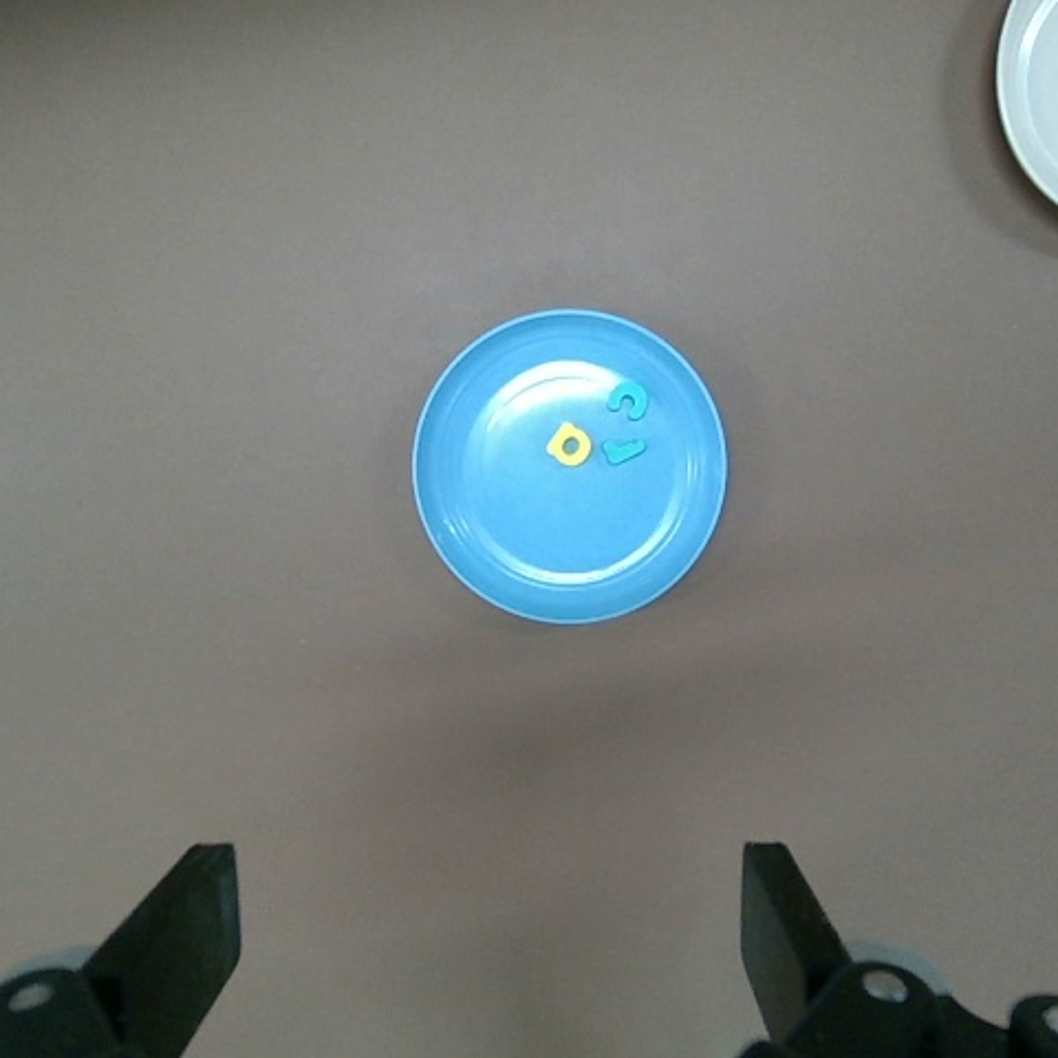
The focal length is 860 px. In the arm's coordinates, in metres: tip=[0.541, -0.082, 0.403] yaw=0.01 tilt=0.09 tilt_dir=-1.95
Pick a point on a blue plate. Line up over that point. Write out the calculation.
Blue plate: pixel (499, 530)
Where the gripper would land: (552, 529)
Offset right in the picture ≈ -0.035 m
Offset up in the picture ≈ -0.001 m
Picture right, in the arm's axes = (cos(yaw), sin(yaw)) = (cos(0.01), sin(0.01)) = (1.000, 0.010)
Picture up, in the arm's axes = (-sin(yaw), cos(yaw)) = (-0.010, 1.000)
Move = offset right * picture right + offset up * picture up = -0.035 * (1.000, 0.010) + (-0.001) * (-0.010, 1.000) = (-0.035, -0.001) m
Target = tip + move = (0.541, -0.082) + (-0.035, -0.001) = (0.506, -0.083) m
Length of the move = sqrt((-0.035)^2 + (-0.001)^2) = 0.035 m
Already lined up (within 0.02 m)? 0.035 >= 0.02, so no
